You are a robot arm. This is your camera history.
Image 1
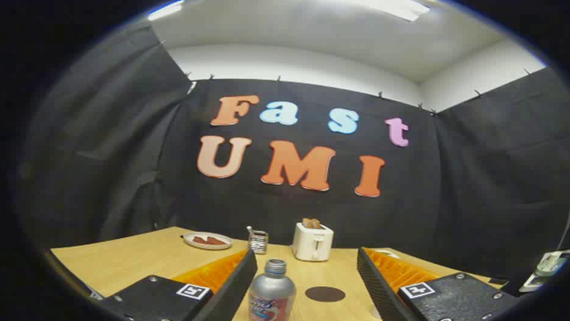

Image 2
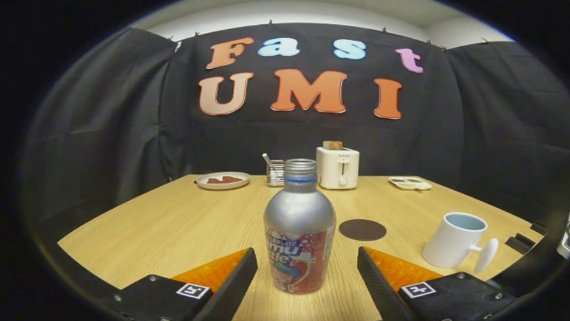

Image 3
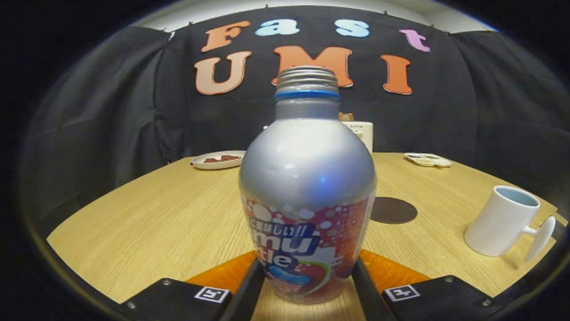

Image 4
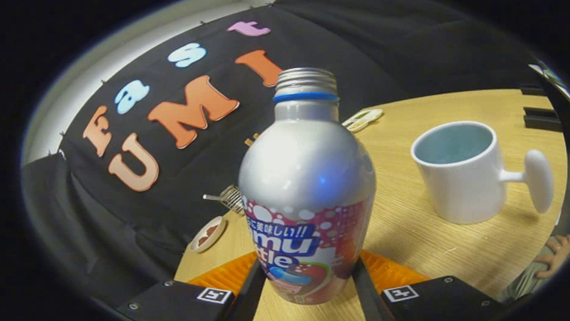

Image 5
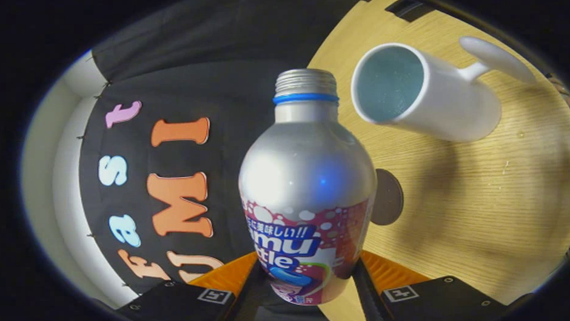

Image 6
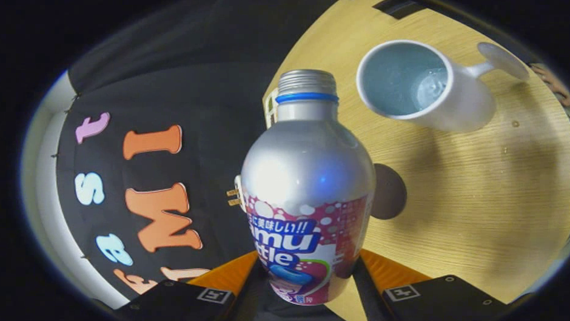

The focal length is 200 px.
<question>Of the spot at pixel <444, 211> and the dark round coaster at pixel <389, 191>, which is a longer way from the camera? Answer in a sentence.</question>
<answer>The more distant is the dark round coaster at pixel <389, 191>.</answer>
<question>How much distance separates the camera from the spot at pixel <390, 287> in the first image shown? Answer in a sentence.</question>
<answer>The camera is 2.6 inches from the spot at pixel <390, 287> in the first image shown.</answer>
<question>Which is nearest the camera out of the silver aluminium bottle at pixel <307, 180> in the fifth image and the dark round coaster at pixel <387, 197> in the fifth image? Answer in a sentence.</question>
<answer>That would be the silver aluminium bottle.</answer>
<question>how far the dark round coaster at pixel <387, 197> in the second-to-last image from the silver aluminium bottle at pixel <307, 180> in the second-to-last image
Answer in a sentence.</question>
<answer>I get 6.4 inches.</answer>
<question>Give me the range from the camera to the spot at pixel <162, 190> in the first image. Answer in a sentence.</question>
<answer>The camera is 34.4 inches from the spot at pixel <162, 190> in the first image.</answer>
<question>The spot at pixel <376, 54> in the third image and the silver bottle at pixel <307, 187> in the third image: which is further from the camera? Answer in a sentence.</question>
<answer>I'd go with the spot at pixel <376, 54> in the third image.</answer>
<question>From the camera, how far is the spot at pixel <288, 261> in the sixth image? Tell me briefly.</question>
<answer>Around 3.5 inches.</answer>
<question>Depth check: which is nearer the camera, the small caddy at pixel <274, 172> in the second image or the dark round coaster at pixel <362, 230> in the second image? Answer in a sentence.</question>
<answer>The dark round coaster is closer to the camera.</answer>
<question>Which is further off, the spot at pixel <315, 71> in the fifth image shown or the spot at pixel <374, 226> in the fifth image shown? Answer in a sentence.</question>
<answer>I think the spot at pixel <374, 226> in the fifth image shown.</answer>
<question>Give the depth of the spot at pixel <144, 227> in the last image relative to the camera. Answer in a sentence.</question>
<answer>It's about 20.5 inches away.</answer>
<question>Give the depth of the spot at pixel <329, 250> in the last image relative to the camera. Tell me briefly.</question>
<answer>Depth: 3.3 inches.</answer>
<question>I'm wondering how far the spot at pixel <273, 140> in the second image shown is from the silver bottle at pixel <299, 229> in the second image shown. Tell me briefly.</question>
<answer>Approximately 27.6 inches.</answer>
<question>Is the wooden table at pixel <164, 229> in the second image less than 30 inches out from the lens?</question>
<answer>yes</answer>
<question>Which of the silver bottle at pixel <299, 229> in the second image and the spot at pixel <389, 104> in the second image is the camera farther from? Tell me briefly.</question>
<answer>the spot at pixel <389, 104> in the second image</answer>
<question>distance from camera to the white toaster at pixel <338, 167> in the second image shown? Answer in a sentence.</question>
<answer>It's 23.7 inches away.</answer>
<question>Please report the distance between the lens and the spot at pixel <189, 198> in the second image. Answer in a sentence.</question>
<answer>That's 21.1 inches.</answer>
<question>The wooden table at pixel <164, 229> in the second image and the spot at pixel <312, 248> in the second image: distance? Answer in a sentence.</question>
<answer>They're about 13.3 inches apart.</answer>
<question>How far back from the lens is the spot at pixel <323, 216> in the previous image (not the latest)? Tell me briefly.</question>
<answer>3.0 inches.</answer>
